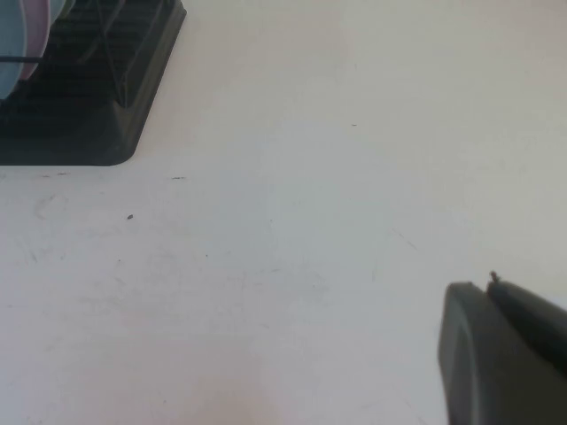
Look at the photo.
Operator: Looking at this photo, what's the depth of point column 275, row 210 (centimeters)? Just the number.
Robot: 34.2
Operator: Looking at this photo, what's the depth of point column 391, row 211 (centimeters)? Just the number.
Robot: 33.9
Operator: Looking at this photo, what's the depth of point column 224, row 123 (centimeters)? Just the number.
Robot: 42.4
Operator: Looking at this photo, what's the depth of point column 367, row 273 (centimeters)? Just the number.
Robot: 29.9
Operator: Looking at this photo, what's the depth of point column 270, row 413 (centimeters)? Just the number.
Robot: 23.6
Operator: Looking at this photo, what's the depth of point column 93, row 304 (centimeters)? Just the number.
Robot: 28.5
